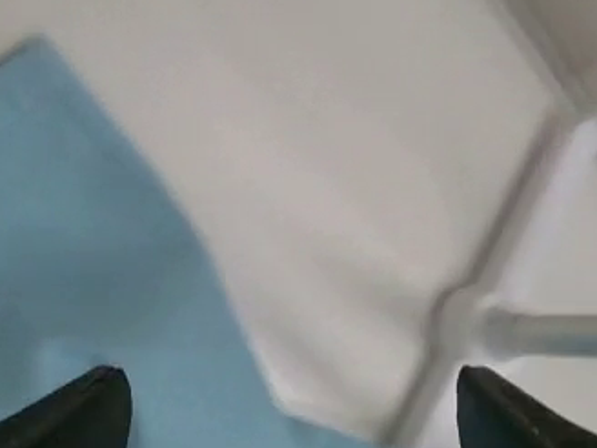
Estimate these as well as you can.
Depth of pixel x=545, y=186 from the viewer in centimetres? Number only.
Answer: 46.5
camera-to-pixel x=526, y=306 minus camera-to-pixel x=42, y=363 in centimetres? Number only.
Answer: 10.8
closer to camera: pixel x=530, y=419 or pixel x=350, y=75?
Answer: pixel x=530, y=419
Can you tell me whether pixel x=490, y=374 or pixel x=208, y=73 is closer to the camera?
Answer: pixel x=490, y=374
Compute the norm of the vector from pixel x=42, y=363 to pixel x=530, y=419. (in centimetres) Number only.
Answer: 25.3
